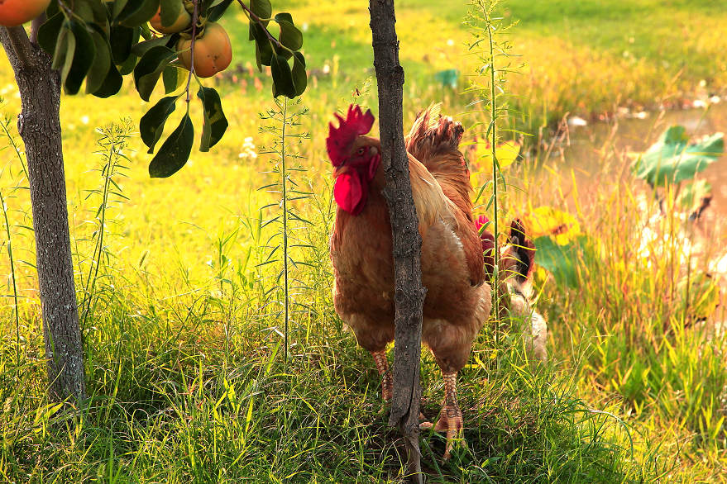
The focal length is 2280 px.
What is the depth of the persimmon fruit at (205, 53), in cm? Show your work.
Opposite edges: (209, 23), (208, 77)
Actual span ~ 8.3 cm
Apparent span = sqrt((209 - 208)**2 + (77 - 23)**2) = 54 px
Depth = focal length * actual span / apparent span = 2280 * 8.3 / 54 = 350.4 cm
